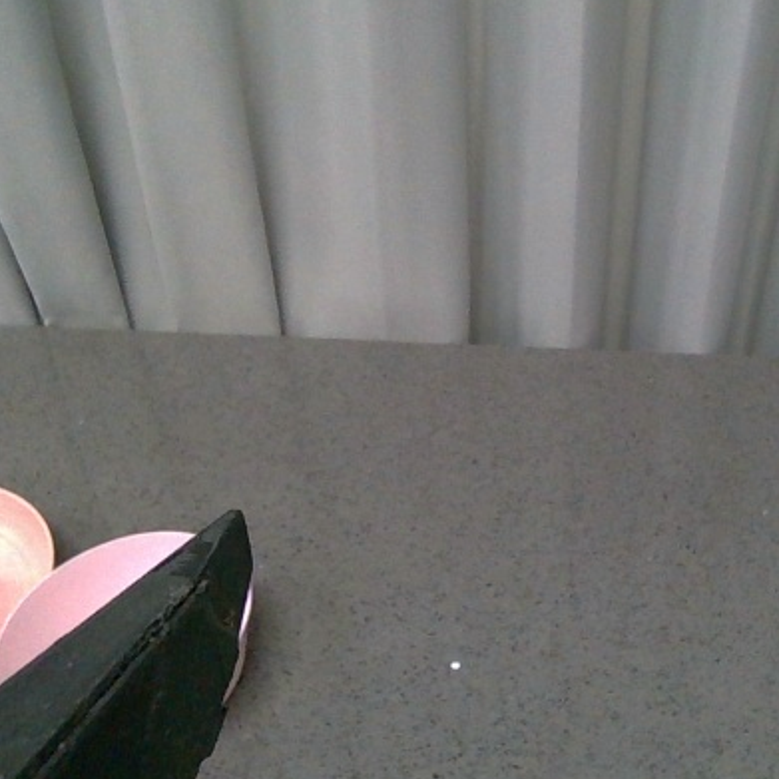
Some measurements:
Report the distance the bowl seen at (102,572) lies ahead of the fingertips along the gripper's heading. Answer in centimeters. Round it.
about 24 centimeters

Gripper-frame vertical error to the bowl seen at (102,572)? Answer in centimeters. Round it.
down by 25 centimeters

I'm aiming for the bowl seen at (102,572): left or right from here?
left

